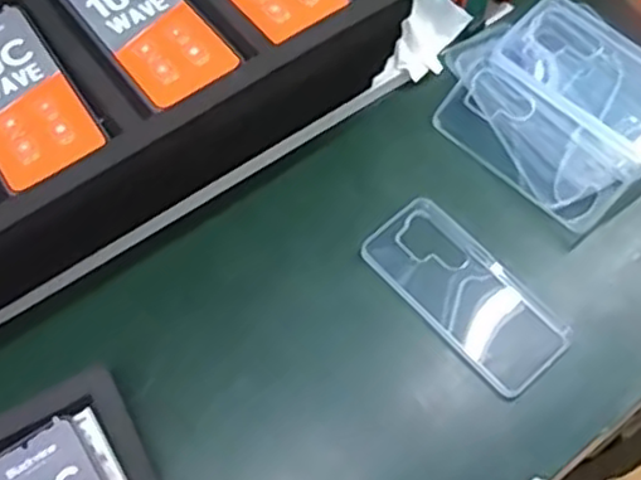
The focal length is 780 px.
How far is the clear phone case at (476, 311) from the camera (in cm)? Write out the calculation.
Opposite edges: (389, 219), (543, 372)
Actual size ≈ 18.2 cm
Size in the image = √((543 − 389)² + (372 − 219)²) = 217 px
Distance from the camera = focal length × actual size ÷ size in the image = 780 × 18.2 ÷ 217 = 65.4 cm
